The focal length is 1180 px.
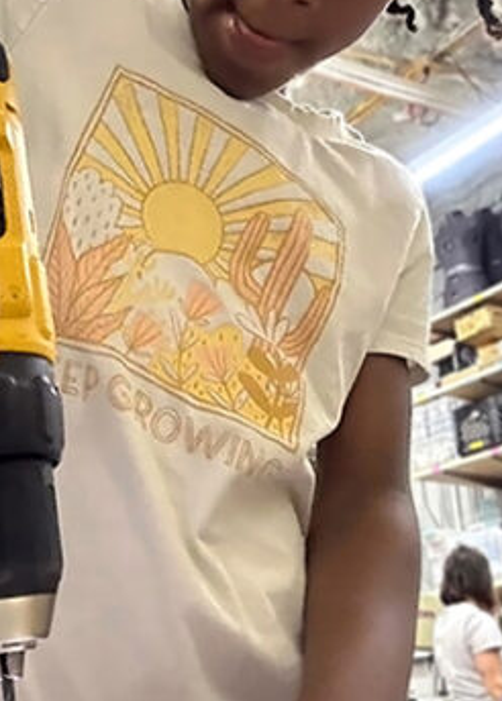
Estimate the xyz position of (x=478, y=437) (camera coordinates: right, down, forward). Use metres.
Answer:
(0.92, 0.35, 4.85)

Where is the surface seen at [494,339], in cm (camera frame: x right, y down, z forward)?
(99, -5, 489)

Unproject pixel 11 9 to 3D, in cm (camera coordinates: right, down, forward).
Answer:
(-18, -25, 85)

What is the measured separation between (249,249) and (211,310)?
71 millimetres

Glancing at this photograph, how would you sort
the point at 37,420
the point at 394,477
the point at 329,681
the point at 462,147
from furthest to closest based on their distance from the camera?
the point at 462,147
the point at 394,477
the point at 329,681
the point at 37,420

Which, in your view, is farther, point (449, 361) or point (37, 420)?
point (449, 361)

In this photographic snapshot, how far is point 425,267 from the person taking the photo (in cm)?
103

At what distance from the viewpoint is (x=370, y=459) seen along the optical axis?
0.93m

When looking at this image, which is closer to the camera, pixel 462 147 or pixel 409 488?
pixel 409 488

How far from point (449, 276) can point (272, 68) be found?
4.24 metres

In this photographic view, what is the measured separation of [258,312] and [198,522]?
0.60ft

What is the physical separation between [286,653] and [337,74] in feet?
11.8

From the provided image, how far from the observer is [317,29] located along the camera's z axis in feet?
2.95

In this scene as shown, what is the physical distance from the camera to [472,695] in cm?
402

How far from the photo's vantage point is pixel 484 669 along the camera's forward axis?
13.2 feet

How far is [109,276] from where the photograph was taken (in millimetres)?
821

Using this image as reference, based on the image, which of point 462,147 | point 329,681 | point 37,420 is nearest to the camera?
point 37,420

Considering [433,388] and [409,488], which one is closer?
[409,488]

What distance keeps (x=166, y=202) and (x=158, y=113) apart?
75 millimetres

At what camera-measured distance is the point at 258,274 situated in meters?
0.90

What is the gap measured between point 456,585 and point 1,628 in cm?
382

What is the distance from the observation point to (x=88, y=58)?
87 cm

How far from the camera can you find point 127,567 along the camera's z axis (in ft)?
2.46
